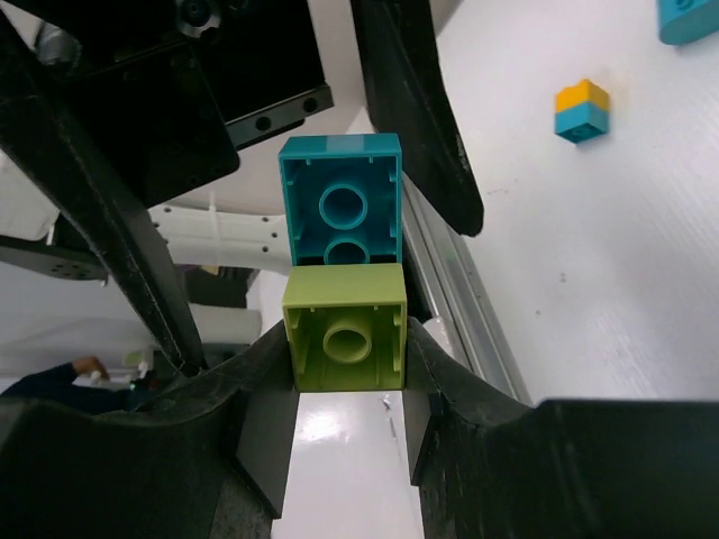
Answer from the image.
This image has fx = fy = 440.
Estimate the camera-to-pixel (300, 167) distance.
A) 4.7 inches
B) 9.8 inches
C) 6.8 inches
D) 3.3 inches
A

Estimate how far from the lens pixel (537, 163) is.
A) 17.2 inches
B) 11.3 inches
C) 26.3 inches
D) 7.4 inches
A

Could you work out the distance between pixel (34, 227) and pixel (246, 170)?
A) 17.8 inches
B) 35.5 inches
A

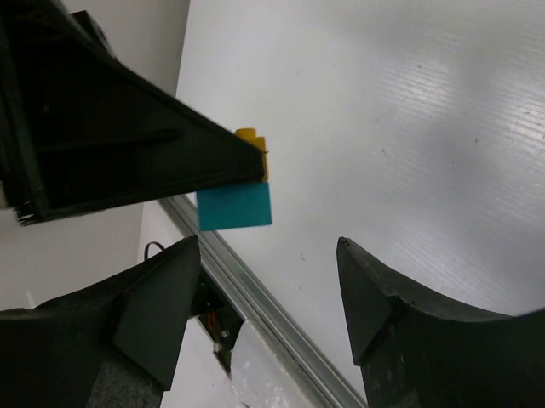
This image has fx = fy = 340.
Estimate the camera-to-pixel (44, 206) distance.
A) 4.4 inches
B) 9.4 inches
A

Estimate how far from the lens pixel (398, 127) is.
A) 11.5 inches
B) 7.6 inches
A

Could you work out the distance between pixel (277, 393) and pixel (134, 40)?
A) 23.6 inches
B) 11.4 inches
A

